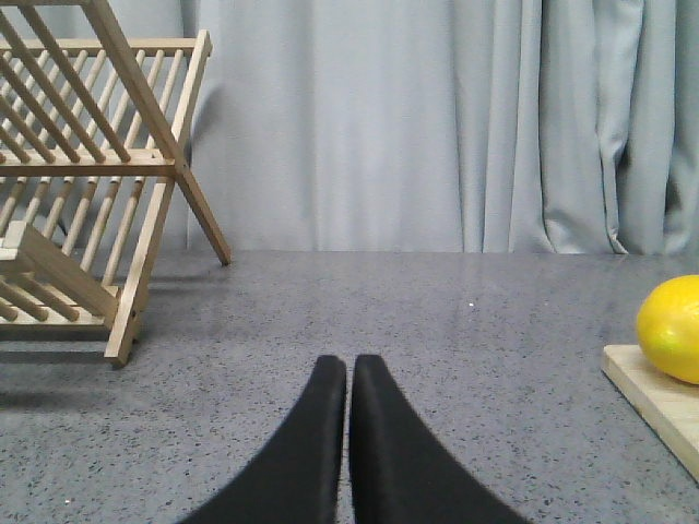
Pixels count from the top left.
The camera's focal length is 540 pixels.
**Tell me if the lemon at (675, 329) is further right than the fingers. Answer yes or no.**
yes

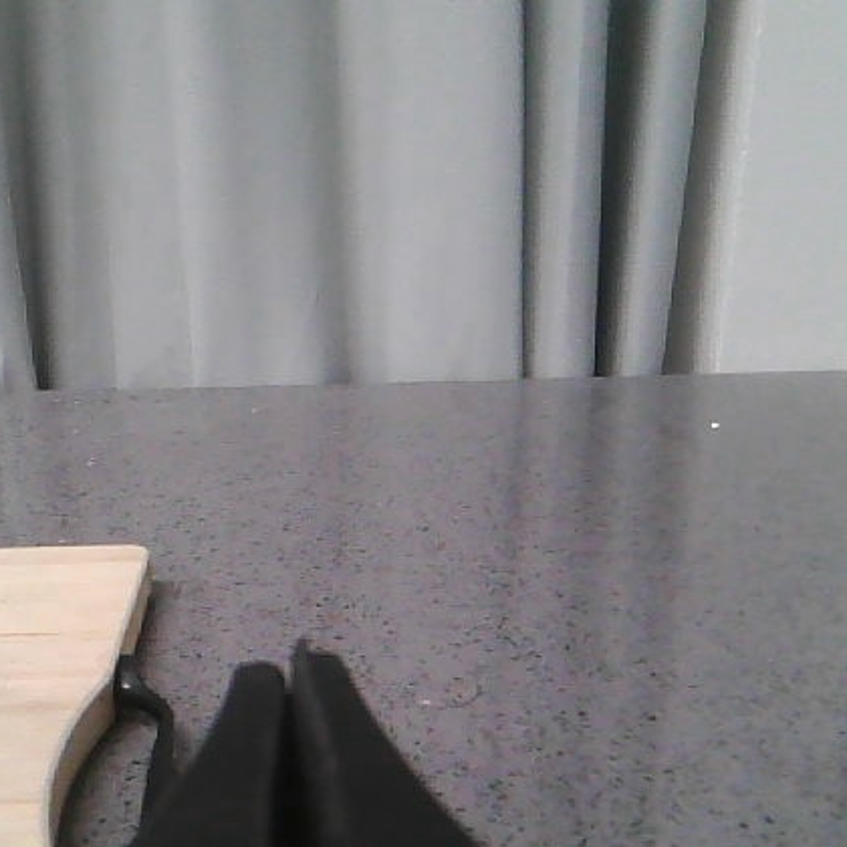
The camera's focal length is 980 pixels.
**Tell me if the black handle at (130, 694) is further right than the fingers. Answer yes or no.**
no

